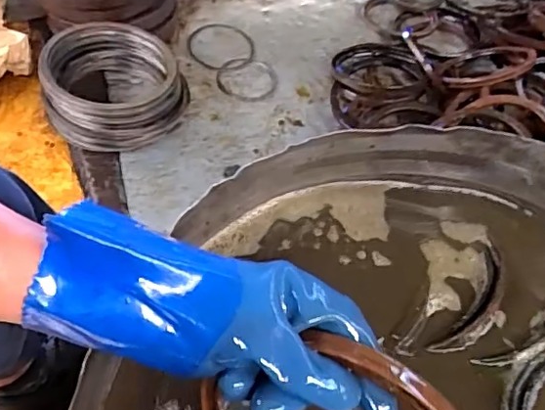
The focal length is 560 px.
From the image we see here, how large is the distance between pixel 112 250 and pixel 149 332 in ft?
0.18

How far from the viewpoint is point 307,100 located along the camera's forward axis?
3.524 feet

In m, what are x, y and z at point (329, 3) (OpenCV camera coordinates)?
(0.123, -0.435, 1.231)

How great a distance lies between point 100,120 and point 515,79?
73.3 cm

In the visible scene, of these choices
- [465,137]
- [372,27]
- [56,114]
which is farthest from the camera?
[372,27]

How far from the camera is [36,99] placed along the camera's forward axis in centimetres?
98.1

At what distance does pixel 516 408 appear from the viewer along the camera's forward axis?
49.0cm

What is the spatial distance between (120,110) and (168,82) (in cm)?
9.8

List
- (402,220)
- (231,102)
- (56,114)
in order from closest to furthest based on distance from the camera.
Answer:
(402,220)
(56,114)
(231,102)

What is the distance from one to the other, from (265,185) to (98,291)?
0.26 meters

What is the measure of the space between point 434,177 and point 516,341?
179 millimetres

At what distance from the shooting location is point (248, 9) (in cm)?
117.5

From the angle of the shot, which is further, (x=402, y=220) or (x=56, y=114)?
(x=56, y=114)

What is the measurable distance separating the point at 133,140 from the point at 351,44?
539 mm

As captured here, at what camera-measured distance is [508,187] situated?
23.28 inches

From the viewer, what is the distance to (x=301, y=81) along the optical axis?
1102 millimetres

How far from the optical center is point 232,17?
3.802 ft

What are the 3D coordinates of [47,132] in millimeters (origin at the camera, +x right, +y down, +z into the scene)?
(-385, -124, 952)

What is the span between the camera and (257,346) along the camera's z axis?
312mm

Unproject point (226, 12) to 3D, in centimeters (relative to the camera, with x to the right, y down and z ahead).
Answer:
(-9.6, -39.6, 116.2)

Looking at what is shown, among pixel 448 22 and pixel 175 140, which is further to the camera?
pixel 448 22

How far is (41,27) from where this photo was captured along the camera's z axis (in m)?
1.08

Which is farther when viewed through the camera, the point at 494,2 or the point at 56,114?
the point at 494,2
